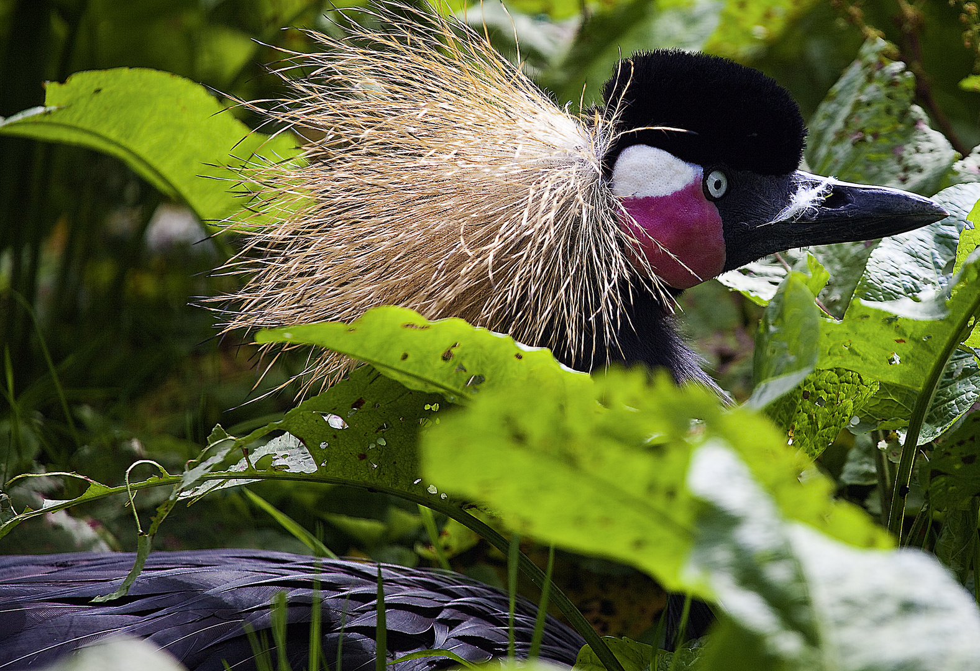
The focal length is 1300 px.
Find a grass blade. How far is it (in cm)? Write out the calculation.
Pixel: (511, 591)
Opposite edges: (509, 661), (514, 534)
Span in the image = √((514 - 509)² + (661 - 534)²) = 127 px
True span ≈ 3.4 cm
Depth = focal length × true span / span in the image = 1300 × 3.4 / 127 = 34.8 cm
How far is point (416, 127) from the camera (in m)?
0.433
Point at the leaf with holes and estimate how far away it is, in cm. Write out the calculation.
Pixel: (435, 353)
Opposite edges: (259, 332), (588, 379)
Span in the image = √((588 - 259)² + (379 - 332)²) = 332 px
True span ≈ 8.8 cm
Depth = focal length × true span / span in the image = 1300 × 8.8 / 332 = 34.5 cm
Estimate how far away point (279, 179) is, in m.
0.448
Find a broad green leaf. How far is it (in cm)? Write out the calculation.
Pixel: (618, 468)
Opposite edges: (422, 445), (885, 538)
Span in the image = √((885 - 422)² + (538 - 445)²) = 472 px
True span ≈ 9.8 cm
Depth = focal length × true span / span in the image = 1300 × 9.8 / 472 = 27.0 cm
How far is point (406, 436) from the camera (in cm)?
38.1
